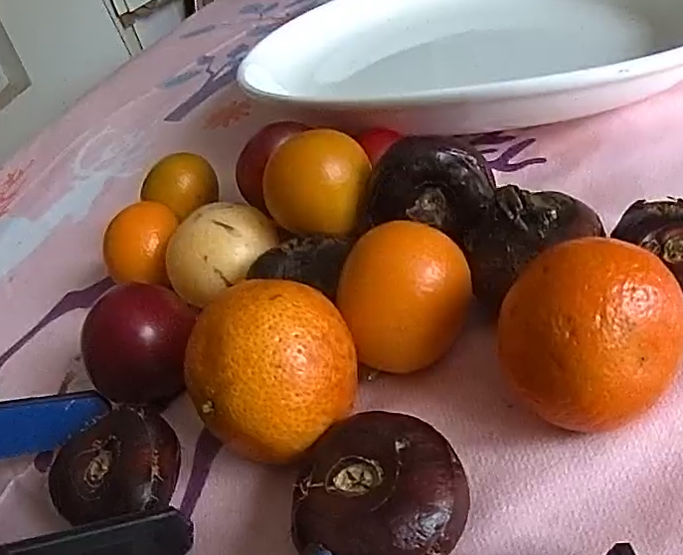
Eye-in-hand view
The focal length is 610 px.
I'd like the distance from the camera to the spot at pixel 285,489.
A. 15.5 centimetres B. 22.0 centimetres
A. 15.5 centimetres
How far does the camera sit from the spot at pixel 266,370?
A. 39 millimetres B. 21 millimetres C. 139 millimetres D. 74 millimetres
C. 139 millimetres
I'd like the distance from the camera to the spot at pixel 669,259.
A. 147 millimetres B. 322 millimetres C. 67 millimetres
A. 147 millimetres
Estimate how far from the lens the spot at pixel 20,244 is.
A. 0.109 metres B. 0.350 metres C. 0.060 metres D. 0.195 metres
B. 0.350 metres
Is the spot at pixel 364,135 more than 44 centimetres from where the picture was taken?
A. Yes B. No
B. No
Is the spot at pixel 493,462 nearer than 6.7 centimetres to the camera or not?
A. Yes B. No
B. No
